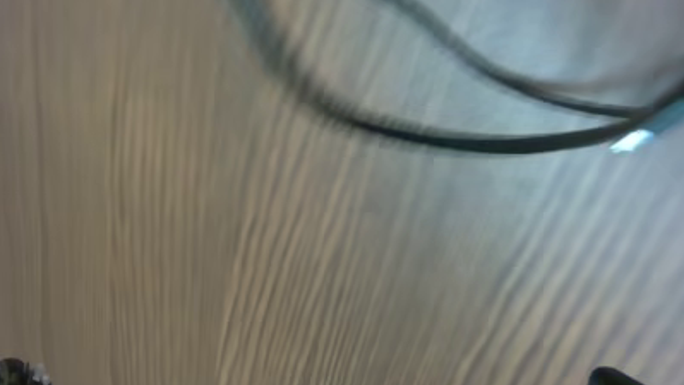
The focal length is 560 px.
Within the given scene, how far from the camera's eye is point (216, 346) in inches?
16.99

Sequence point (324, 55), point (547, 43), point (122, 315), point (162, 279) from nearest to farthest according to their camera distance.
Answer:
point (547, 43)
point (324, 55)
point (162, 279)
point (122, 315)

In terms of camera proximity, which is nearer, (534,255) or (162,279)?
(534,255)

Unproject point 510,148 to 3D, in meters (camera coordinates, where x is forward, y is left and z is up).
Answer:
(0.270, -0.080, 0.021)

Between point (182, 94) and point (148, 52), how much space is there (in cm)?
3.7

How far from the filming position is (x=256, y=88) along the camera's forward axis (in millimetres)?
327

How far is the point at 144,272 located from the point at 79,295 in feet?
0.346

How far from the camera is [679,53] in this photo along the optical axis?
224 millimetres

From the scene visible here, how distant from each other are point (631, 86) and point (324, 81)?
5.82 inches

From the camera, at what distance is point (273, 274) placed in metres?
0.375

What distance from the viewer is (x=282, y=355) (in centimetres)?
39.9

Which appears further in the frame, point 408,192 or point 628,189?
point 408,192

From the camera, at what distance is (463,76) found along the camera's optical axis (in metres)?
0.268

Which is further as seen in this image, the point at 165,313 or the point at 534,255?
the point at 165,313

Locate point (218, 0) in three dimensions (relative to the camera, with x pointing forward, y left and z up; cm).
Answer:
(31.8, 7.1, 11.1)

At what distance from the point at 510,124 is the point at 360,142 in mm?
81

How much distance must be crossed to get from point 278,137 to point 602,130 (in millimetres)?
174

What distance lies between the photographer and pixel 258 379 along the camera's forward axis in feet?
1.381

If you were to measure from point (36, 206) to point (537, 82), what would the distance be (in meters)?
0.432

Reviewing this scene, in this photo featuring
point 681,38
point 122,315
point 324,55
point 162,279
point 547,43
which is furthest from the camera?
point 122,315

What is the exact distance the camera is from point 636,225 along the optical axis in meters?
0.255

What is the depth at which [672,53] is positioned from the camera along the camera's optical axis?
226 millimetres

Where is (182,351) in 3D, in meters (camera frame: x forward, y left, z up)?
(0.455, 0.132, -0.131)
